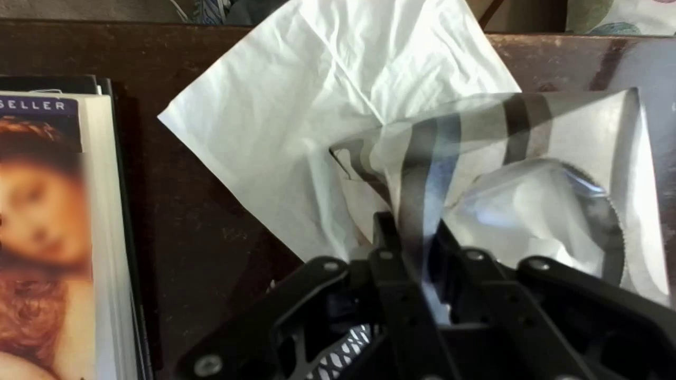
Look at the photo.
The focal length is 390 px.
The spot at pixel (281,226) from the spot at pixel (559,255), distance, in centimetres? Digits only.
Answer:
17.6
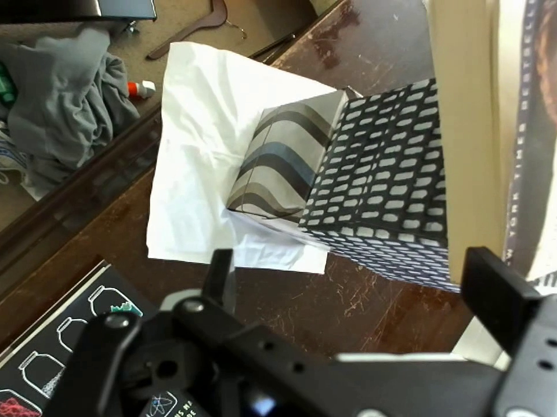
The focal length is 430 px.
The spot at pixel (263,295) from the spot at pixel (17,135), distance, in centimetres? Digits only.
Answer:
75.2
